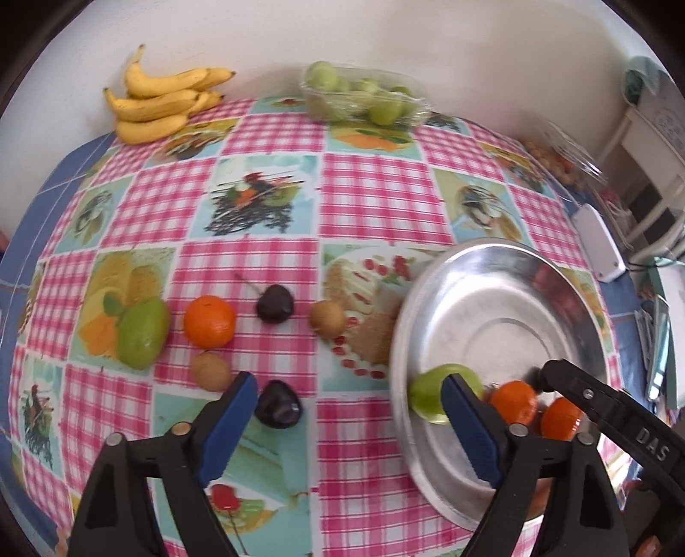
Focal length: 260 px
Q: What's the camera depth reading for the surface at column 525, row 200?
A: 28.2 cm
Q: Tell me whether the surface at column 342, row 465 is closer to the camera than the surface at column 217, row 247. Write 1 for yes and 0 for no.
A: 1
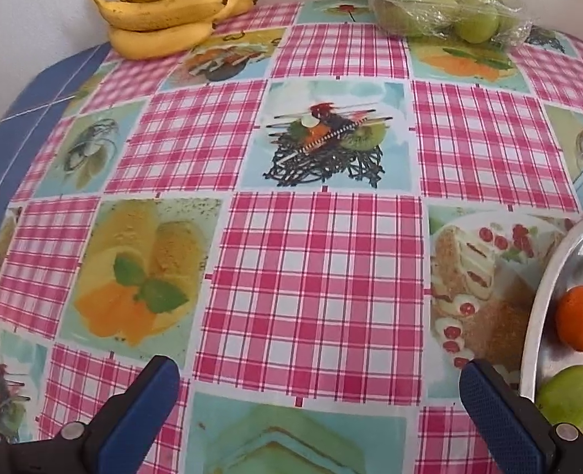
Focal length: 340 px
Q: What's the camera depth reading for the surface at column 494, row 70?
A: 25.3 cm
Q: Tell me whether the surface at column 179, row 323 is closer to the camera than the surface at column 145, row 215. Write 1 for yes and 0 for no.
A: 1
